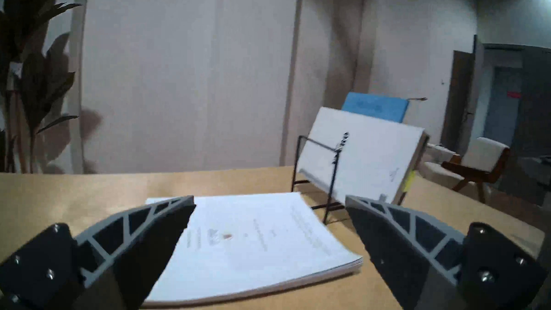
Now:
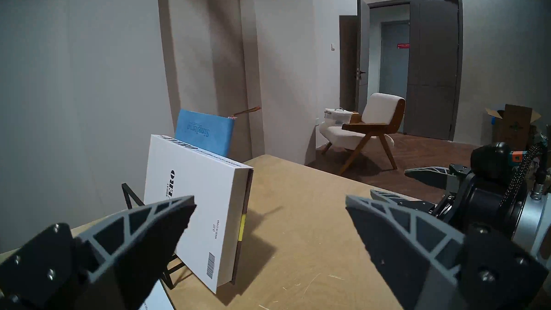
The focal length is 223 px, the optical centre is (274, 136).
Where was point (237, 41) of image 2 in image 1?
[352, 58]
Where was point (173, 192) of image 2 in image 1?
[343, 149]
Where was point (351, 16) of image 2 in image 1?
[466, 53]
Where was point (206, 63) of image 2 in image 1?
[321, 74]
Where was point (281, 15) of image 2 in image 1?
[399, 40]
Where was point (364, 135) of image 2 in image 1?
[462, 178]
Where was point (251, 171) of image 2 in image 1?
[426, 138]
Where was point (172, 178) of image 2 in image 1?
[344, 139]
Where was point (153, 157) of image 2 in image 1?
[321, 123]
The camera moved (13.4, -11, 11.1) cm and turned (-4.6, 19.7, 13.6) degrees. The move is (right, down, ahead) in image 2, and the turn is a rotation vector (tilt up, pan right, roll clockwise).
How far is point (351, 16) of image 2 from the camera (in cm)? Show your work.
Match in image 1: (466, 53)
Lens distortion: too large to triangulate
Depth ≈ 338.4 cm
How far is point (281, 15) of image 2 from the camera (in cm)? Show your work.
Match in image 1: (399, 40)
Lens distortion: too large to triangulate
Depth ≈ 193.2 cm
